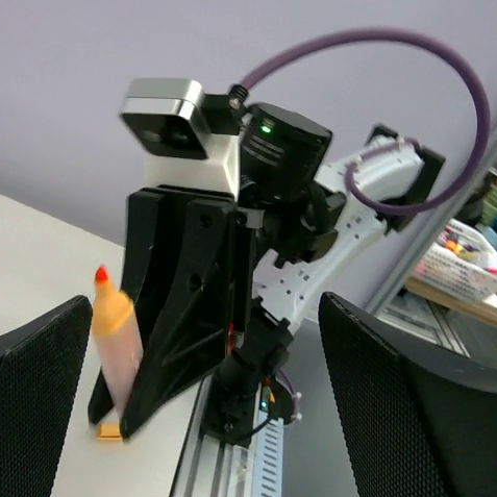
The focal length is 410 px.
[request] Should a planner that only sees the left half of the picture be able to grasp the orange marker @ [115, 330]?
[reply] Yes.
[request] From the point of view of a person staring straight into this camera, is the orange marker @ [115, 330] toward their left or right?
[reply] Right.
